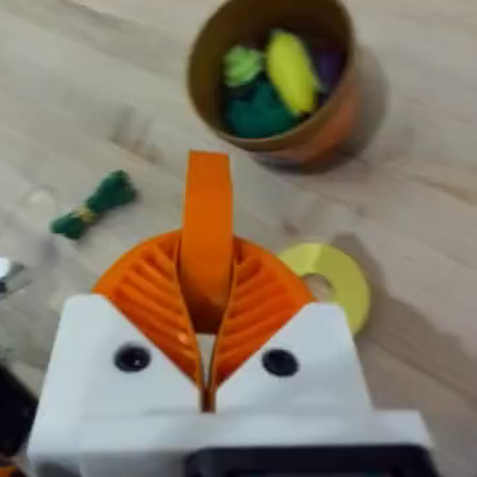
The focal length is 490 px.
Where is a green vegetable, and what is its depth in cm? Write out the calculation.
Pixel: (94, 204)
Edge pixels: (53, 233), (130, 181)
Size in pixels = √((130 - 53)² + (233 - 181)²) = 93 px
Actual size ≈ 10.2 cm
Distance from the camera = focal length × actual size / size in pixels = 490 × 10.2 / 93 = 53.7 cm
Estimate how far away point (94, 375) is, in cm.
12.7
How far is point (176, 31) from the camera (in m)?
0.559
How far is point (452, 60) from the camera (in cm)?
42.9
